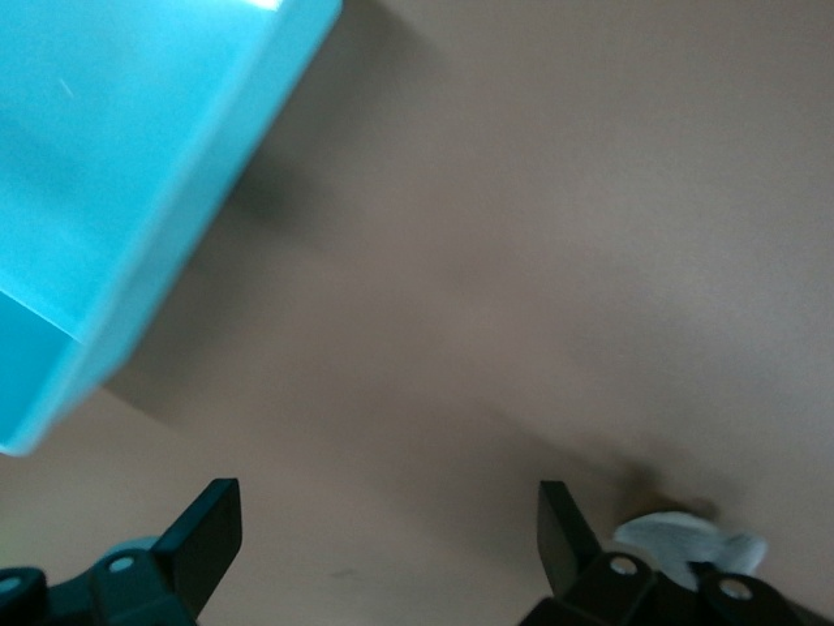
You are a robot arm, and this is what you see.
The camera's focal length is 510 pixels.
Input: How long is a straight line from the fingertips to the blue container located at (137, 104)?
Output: 0.29 meters
